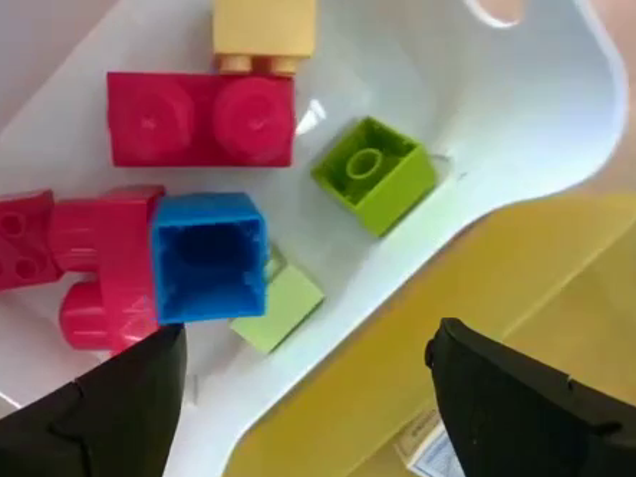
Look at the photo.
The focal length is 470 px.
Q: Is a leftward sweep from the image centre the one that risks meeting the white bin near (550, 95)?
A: no
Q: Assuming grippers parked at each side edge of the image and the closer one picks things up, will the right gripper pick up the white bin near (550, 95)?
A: yes
